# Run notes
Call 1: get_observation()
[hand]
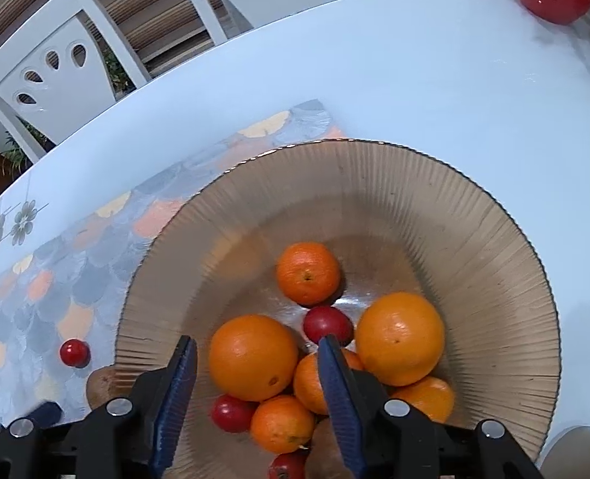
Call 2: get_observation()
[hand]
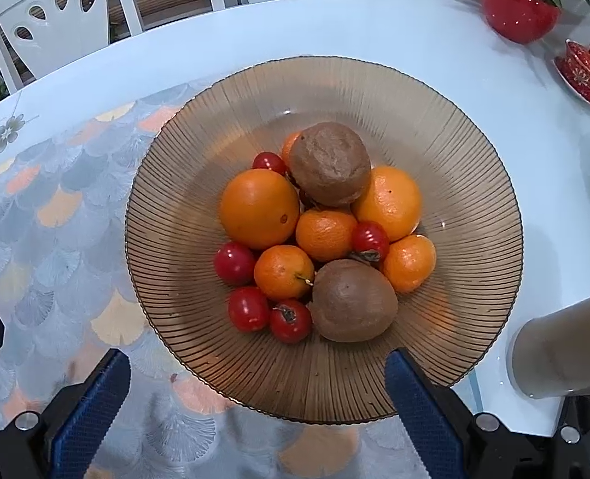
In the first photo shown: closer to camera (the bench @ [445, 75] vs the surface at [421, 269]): The surface at [421, 269].
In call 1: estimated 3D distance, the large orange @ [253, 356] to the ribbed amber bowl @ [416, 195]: 140mm.
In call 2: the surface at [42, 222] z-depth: 277mm.
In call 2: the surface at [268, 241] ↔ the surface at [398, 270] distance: 91mm.
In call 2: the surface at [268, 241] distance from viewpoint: 233mm.
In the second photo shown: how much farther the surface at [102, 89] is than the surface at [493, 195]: 156mm.
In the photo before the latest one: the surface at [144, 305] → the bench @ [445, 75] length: 353mm.
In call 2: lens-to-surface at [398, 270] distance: 220mm.
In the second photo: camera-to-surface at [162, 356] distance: 232mm.
